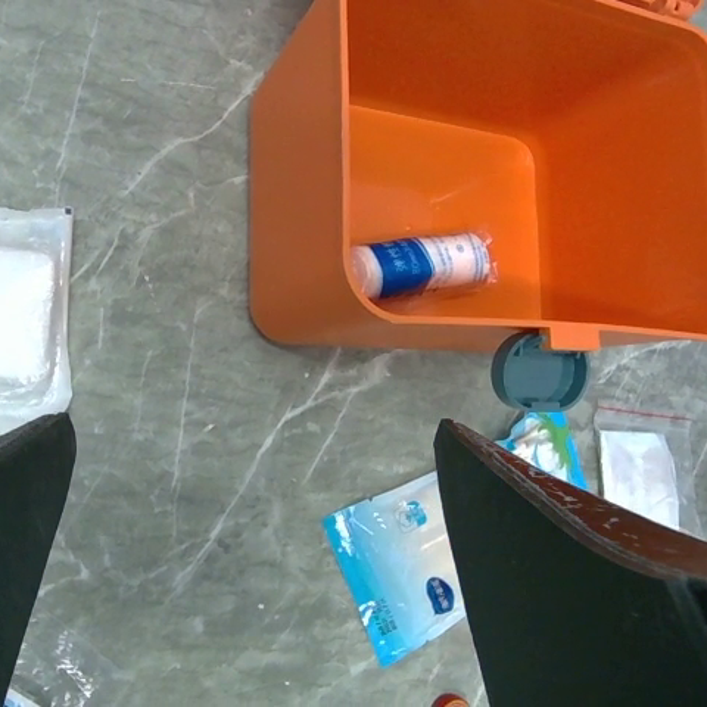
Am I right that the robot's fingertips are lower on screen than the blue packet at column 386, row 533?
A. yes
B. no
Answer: B
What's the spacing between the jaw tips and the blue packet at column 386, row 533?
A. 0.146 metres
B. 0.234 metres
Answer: B
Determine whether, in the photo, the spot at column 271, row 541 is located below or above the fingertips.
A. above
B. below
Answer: B
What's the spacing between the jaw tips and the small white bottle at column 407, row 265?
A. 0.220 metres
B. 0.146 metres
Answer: A
